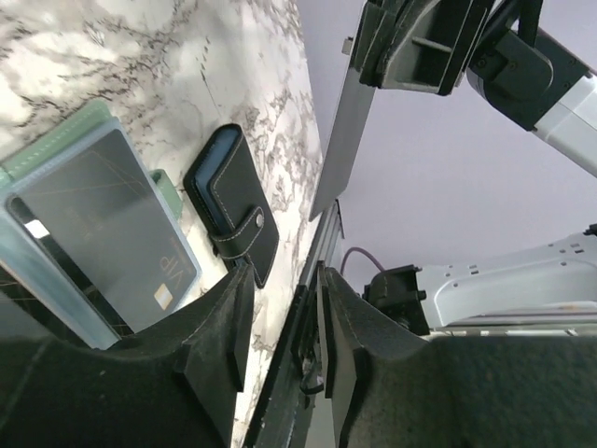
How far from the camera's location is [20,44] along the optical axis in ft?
0.418

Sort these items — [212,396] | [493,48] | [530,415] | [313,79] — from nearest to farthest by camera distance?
[530,415]
[212,396]
[493,48]
[313,79]

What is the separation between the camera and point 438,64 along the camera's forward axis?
21.3 cm

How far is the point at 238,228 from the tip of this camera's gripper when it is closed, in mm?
103

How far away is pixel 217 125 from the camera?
0.890ft

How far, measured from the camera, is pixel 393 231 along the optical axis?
759 millimetres

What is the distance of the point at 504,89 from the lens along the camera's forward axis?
10.72 inches

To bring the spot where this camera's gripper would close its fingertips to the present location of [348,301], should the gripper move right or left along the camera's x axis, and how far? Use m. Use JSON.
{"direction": "right", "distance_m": 0.020}

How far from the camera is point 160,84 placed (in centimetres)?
20.6

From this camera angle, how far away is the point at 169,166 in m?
0.209

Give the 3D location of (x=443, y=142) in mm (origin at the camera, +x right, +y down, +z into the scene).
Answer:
(256, -156, 657)

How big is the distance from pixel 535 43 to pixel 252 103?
23.3 centimetres

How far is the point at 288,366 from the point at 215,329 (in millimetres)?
330

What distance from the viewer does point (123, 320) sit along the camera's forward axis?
0.151 m

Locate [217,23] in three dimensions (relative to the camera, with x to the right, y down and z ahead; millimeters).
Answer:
(-66, -161, 285)

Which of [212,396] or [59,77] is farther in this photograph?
[59,77]

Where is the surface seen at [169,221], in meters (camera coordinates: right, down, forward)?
(-0.065, -0.003, 0.178)

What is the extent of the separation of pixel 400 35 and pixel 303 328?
0.340m

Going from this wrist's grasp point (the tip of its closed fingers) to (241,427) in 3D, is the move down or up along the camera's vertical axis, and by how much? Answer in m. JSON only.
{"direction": "down", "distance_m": 0.130}

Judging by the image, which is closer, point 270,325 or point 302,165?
point 270,325

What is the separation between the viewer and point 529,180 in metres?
0.659

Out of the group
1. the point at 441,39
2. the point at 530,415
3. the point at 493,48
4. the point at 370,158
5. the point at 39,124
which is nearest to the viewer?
the point at 530,415

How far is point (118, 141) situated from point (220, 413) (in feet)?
0.372

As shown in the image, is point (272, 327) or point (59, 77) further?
point (272, 327)

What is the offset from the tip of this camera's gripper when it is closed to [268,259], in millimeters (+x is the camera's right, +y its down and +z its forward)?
(-20, 6, 145)

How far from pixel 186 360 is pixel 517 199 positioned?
750 mm

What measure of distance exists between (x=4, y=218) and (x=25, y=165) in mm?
22
